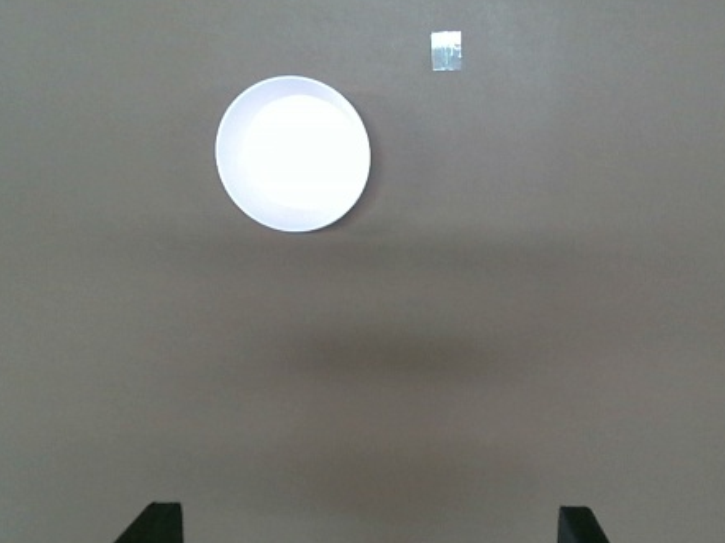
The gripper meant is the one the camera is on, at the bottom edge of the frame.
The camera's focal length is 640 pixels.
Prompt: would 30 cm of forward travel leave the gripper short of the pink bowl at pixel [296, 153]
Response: Yes

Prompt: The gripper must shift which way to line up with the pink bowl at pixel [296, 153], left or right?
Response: Left

